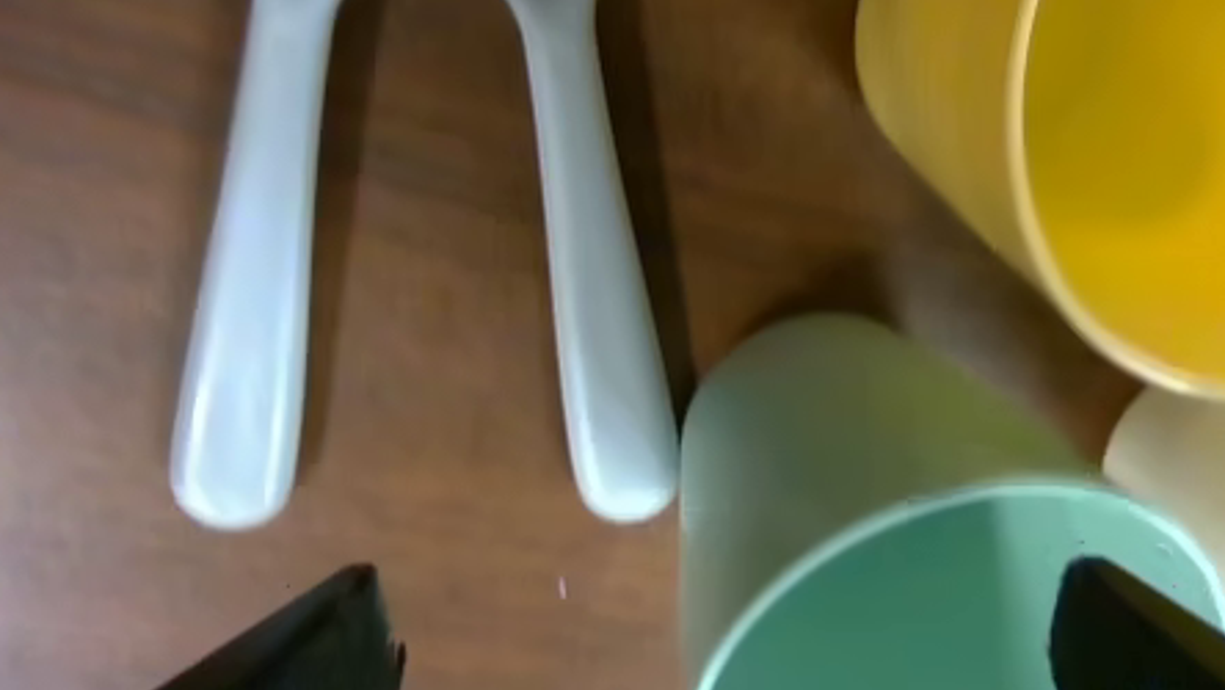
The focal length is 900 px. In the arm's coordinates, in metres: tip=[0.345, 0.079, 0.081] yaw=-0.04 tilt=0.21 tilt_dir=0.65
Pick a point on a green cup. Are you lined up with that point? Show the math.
Green cup: pixel (892, 511)
Where the gripper would land: (657, 319)
Offset right in the picture ~ 0.021 m
Offset up in the picture ~ 0.005 m (measured parallel to the ground, though from here the point appears below the landing spot)
Picture right, in the arm's axes = (cos(yaw), sin(yaw)) = (cos(-0.04), sin(-0.04)) = (0.999, -0.040)
Picture up, in the arm's axes = (-sin(yaw), cos(yaw)) = (0.040, 0.999)
Move = offset right * picture right + offset up * picture up = 0.021 * (0.999, -0.040) + 0.005 * (0.040, 0.999) = (0.021, 0.004) m
Goal = tip + move = (0.345, 0.079) + (0.021, 0.004) = (0.366, 0.083) m
Length of the move = sqrt(0.021**2 + 0.004**2) = 0.021 m
Lined up (within 0.02 m)? 0.021 >= 0.02, so no
